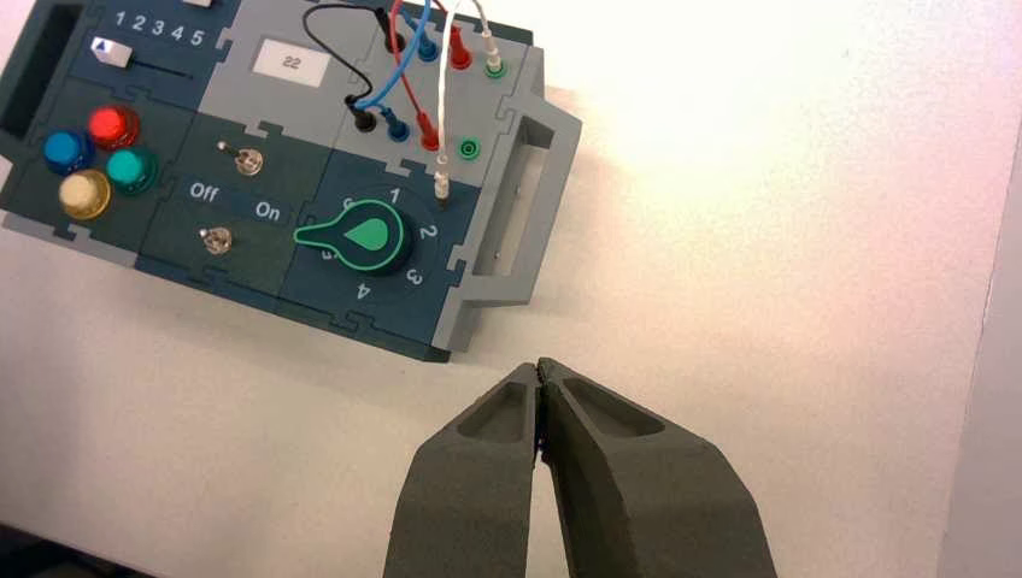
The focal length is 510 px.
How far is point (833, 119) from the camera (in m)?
0.391
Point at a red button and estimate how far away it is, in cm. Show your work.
Location: (115, 119)
Edge pixels: (113, 106), (113, 149)
Size in the image = 149 - 106 = 43 px
Physical size ≈ 2.8 cm
Distance from the camera = focal length × physical size / size in the image = 510 × 2.8 / 43 = 33.2 cm
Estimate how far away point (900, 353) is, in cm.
36.4
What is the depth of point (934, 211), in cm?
37.6
